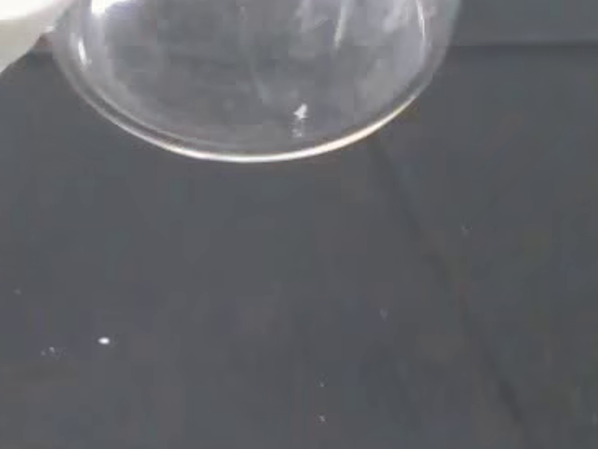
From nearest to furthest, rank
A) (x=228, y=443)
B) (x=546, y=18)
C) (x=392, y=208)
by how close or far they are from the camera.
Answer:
(x=228, y=443) → (x=392, y=208) → (x=546, y=18)

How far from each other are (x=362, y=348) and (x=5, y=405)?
4.84 inches

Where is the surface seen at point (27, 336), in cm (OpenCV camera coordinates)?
(-9.3, 3.8, 34.1)

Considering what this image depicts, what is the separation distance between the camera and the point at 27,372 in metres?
0.329

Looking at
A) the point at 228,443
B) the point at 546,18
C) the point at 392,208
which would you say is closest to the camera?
the point at 228,443

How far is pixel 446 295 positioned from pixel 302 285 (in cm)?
5.6

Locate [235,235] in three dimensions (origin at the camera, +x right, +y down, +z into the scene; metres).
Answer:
(-0.025, 0.004, 0.398)

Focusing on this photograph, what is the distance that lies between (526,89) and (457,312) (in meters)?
0.183

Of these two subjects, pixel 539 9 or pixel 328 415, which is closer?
pixel 328 415

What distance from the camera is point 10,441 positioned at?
30.6cm

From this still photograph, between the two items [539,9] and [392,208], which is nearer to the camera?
[392,208]

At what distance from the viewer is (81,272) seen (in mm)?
369

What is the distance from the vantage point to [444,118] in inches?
19.19

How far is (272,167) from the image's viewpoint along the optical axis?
0.435 metres

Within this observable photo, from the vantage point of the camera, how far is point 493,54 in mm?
545

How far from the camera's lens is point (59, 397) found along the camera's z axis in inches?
12.67

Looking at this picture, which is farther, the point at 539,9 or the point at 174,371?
the point at 539,9

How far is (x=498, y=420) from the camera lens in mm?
339

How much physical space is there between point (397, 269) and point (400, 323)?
30 mm

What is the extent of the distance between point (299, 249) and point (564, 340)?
0.105 m

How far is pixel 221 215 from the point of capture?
0.407 metres

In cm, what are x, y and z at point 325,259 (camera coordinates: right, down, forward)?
(1.0, 1.4, 39.3)

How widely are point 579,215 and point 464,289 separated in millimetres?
80
